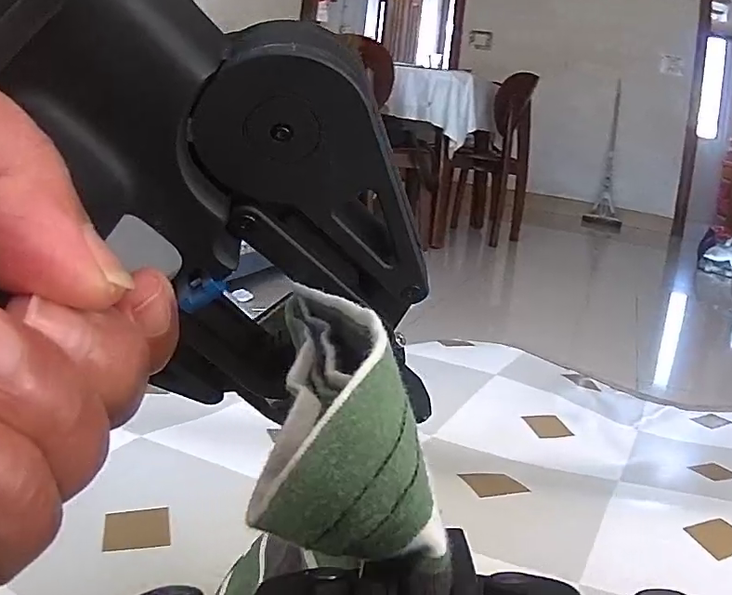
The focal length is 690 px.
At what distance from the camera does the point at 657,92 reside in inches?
176.81

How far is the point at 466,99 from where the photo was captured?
2818 millimetres

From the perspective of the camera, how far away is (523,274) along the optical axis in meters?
2.839

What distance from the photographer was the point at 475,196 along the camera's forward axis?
11.516 ft

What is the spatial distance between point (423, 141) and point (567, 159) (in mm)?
2328

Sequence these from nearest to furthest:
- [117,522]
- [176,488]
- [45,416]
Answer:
[45,416] → [117,522] → [176,488]

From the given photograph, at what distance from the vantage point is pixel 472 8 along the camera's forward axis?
4.752 m

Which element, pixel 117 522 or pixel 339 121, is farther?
pixel 117 522

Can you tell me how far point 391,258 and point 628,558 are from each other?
31.4cm

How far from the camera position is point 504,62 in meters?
4.774

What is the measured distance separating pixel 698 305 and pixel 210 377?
2928 mm

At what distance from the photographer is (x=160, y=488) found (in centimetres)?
45.5

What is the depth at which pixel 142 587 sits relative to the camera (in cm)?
35.0

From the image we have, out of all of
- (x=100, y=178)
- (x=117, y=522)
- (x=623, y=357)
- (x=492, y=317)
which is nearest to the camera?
(x=100, y=178)

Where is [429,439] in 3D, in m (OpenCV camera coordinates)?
(0.057, 0.127, 0.612)

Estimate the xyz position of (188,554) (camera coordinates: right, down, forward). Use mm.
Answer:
(-109, 151, 385)

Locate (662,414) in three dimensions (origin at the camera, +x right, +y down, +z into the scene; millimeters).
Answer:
(363, 137, 786)

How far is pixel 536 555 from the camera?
0.402 metres

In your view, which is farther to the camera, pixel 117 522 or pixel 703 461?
pixel 703 461

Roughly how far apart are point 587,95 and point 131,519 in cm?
482.9

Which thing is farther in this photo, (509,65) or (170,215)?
(509,65)

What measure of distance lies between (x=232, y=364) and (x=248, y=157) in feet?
0.210

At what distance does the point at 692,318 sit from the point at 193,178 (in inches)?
106.20
